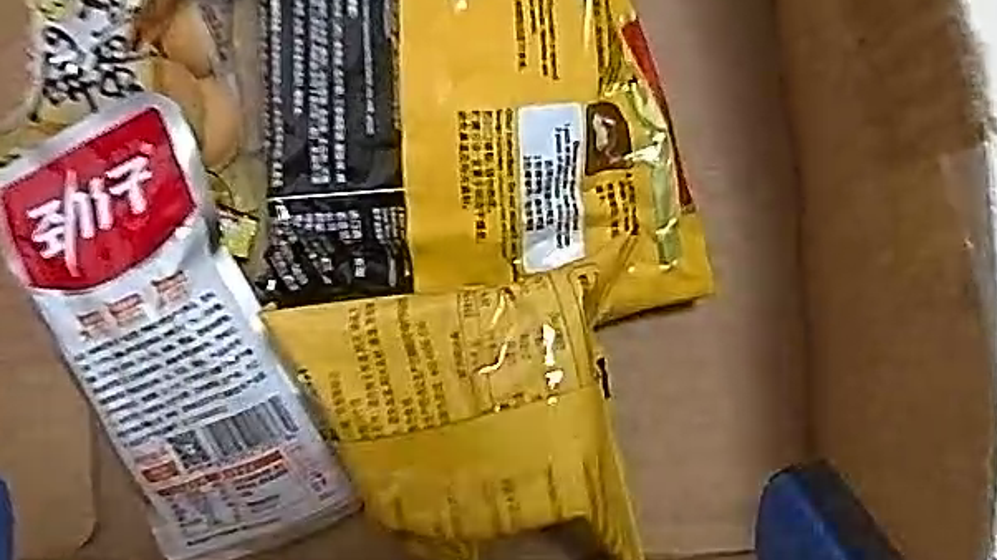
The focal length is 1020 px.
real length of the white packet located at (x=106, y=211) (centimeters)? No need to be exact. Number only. 13
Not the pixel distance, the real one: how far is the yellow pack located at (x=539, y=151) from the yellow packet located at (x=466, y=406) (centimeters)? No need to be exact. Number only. 6
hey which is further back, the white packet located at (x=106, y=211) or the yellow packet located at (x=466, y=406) white packet
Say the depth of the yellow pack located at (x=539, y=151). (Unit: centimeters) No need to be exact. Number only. 24
